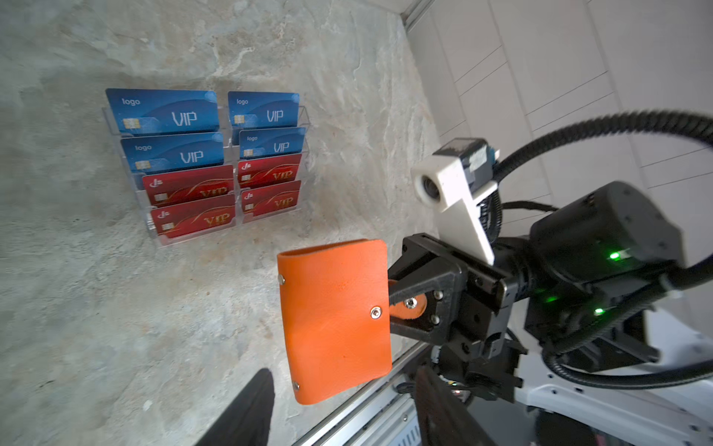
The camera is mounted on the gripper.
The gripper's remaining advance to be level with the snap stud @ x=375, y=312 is 2.9 in.
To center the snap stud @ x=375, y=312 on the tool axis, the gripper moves 0.9 in to the right and 1.4 in down.
